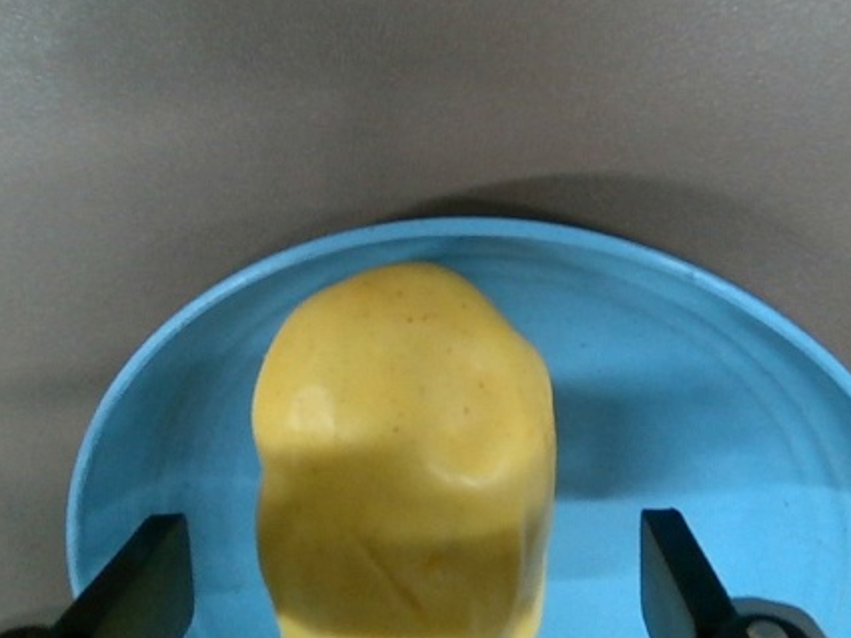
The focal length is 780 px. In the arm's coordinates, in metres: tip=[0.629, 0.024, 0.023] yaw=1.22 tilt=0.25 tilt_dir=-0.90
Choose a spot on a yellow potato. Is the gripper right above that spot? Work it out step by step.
Yellow potato: pixel (403, 403)
Going straight down, the gripper lands at: (416, 528)
Error right in the image ≈ 0.002 m
Error up in the image ≈ 0.040 m
Image right, in the arm's axes = (cos(yaw), sin(yaw)) = (cos(1.22), sin(1.22)) = (0.344, 0.939)
Image up, in the arm's axes = (-sin(yaw), cos(yaw)) = (-0.939, 0.344)
Move = error right × image right + error up × image up = 0.002 × (0.344, 0.939) + 0.040 × (-0.939, 0.344) = (-0.037, 0.016) m
Target = tip + move = (0.629, 0.024) + (-0.037, 0.016) = (0.592, 0.040) m
Distance to move = √((-0.037)² + 0.016²) = 0.040 m
Lined up (within 0.02 m)? 0.040 ≥ 0.02, so no
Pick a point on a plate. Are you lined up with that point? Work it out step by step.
Plate: pixel (699, 405)
Going straight down, the gripper lands at: (416, 528)
Error right in the image ≈ 0.060 m
Error up in the image ≈ 0.019 m
Image right, in the arm's axes = (cos(yaw), sin(yaw)) = (cos(1.22), sin(1.22)) = (0.344, 0.939)
Image up, in the arm's axes = (-sin(yaw), cos(yaw)) = (-0.939, 0.344)
Move = error right × image right + error up × image up = 0.060 × (0.344, 0.939) + 0.019 × (-0.939, 0.344) = (0.003, 0.063) m
Target = tip + move = (0.629, 0.024) + (0.003, 0.063) = (0.632, 0.087) m
Distance to move = √(0.003² + 0.063²) = 0.063 m
Lined up (within 0.02 m)? 0.063 ≥ 0.02, so no
